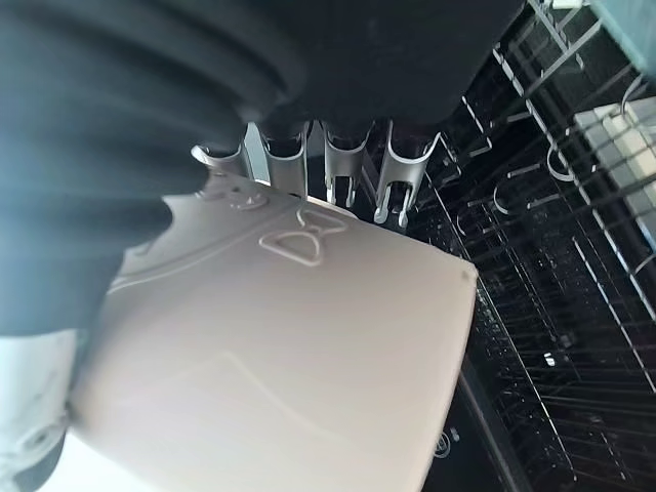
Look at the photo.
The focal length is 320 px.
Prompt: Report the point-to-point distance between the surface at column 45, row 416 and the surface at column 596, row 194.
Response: about 374 millimeters

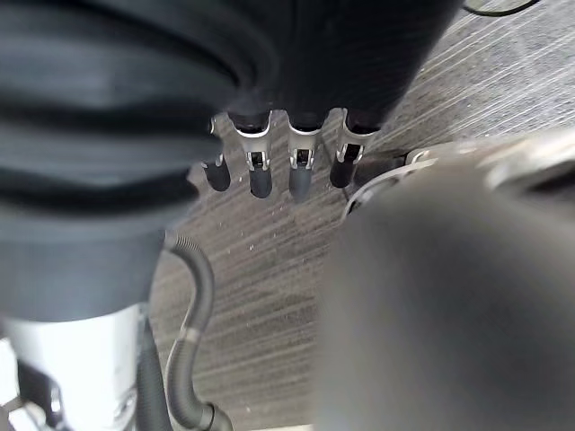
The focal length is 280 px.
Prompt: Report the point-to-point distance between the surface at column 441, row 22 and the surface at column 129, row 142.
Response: about 71 millimeters

